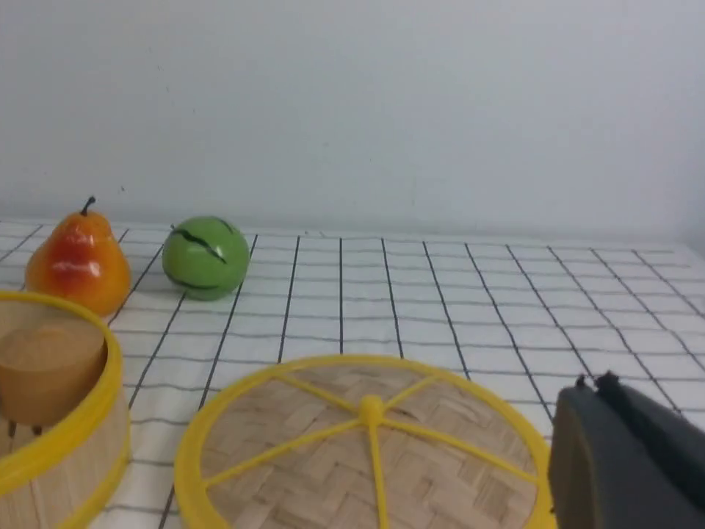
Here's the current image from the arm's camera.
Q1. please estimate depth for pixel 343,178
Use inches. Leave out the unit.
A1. 30.0

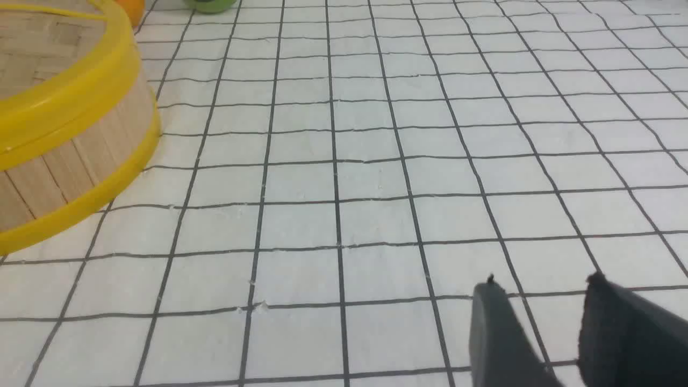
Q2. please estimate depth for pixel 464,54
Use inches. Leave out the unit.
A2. 18.2

